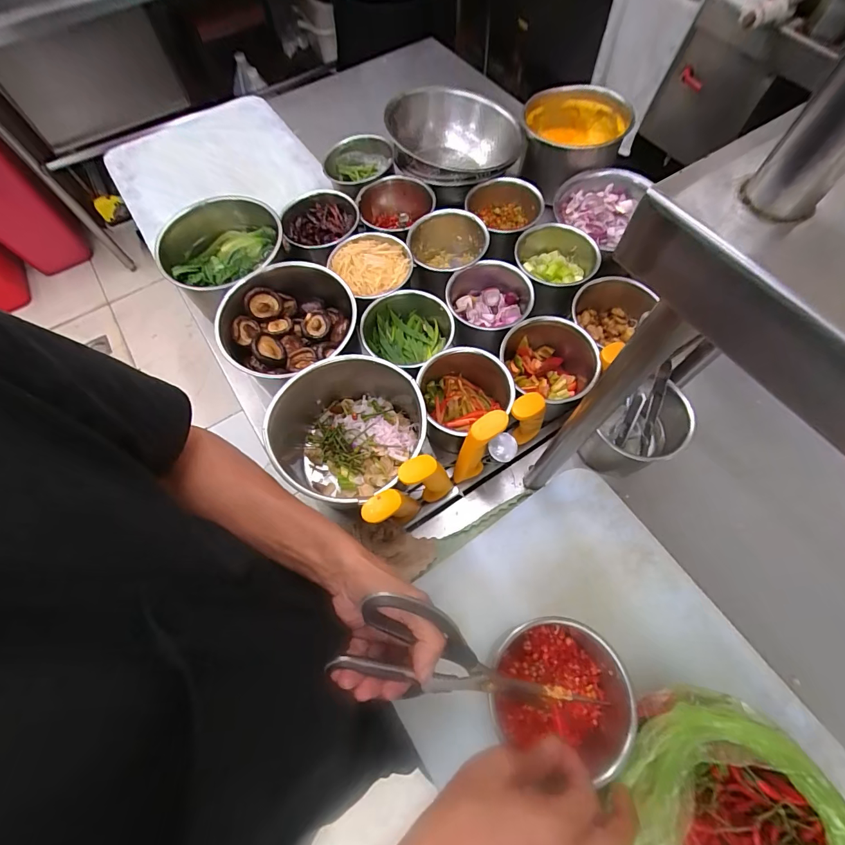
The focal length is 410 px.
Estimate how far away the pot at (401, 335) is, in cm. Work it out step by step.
Opposite edges: (359, 330), (454, 330)
Real size ~ 13.3 cm
Size in the image = 454 - 359 = 95 px
Depth = focal length * real size / size in the image = 410 * 13.3 / 95 = 57.4 cm
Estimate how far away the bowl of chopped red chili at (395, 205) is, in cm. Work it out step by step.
Opposite edges: (356, 203), (436, 203)
Real size ~ 13.0 cm
Size in the image = 436 - 356 = 80 px
Depth = focal length * real size / size in the image = 410 * 13.0 / 80 = 66.6 cm
